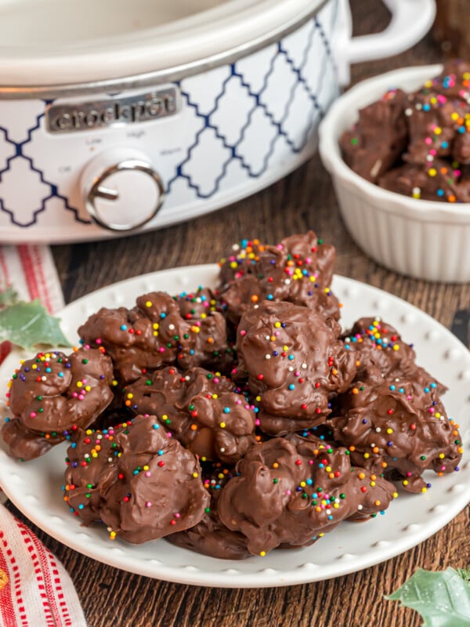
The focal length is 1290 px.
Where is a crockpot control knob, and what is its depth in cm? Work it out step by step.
Pixel: (121, 189)
Opposite edges: (98, 154), (145, 223)
Size in the image = √((145 - 98)² + (223 - 154)²) = 83 px
Real size ≈ 4.0 cm
Distance from the camera = focal length · real size / size in the image = 1290 · 4.0 / 83 = 62.2 cm
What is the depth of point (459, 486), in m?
0.517
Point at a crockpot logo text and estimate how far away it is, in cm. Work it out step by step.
Pixel: (111, 110)
Opposite edges: (47, 120), (178, 101)
Size in the image = √((178 - 47)² + (120 - 101)²) = 132 px
Real size ≈ 6.2 cm
Distance from the camera = focal length · real size / size in the image = 1290 · 6.2 / 132 = 60.6 cm
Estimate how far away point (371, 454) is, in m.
0.510
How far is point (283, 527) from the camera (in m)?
0.485
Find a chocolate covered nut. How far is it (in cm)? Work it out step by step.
Pixel: (297, 492)
Opposite edges: (218, 505), (391, 484)
Size in the image = √((391 - 218)² + (505 - 484)²) = 174 px
Real size ≈ 6.5 cm
Distance from the camera = focal length · real size / size in the image = 1290 · 6.5 / 174 = 48.2 cm
